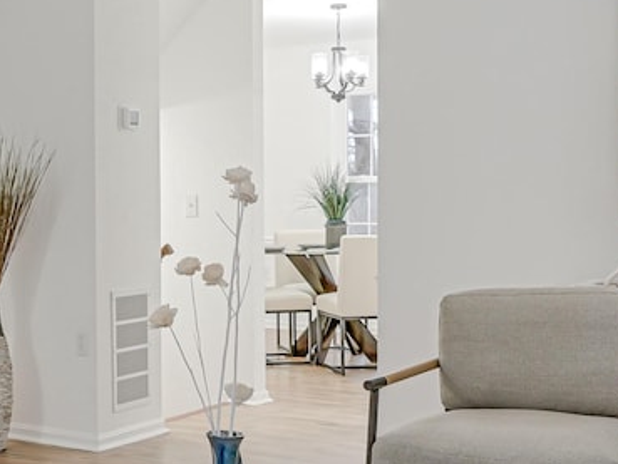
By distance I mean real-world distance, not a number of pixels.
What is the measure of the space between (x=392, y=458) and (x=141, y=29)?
3063mm

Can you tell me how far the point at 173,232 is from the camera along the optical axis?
6377 millimetres

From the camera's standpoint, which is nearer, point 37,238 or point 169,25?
point 37,238

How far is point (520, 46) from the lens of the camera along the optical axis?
4.30 m

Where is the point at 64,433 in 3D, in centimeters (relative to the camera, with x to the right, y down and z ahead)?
(-119, 98, 515)

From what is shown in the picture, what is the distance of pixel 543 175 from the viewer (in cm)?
426

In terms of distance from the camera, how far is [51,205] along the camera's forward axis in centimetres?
520

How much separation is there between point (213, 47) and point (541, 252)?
9.01 feet

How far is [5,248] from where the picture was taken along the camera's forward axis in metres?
5.06

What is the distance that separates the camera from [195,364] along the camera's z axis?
6402 millimetres

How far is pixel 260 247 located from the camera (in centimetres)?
622

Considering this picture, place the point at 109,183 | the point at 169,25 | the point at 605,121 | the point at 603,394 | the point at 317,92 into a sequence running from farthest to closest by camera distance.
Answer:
the point at 317,92 → the point at 169,25 → the point at 109,183 → the point at 605,121 → the point at 603,394

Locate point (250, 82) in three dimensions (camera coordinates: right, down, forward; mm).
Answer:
(-344, -875, 6105)

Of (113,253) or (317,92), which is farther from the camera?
(317,92)

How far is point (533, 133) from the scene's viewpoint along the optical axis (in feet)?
14.0

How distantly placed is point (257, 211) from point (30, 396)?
66.5 inches

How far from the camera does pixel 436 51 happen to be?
14.8ft

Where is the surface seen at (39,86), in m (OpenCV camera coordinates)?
(-1.35, -0.73, 5.23)

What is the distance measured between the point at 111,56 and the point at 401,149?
5.13 feet

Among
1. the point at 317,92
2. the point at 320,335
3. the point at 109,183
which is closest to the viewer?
the point at 109,183

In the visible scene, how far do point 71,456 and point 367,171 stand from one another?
472 centimetres

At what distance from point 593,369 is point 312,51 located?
21.4ft

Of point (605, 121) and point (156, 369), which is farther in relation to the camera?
point (156, 369)
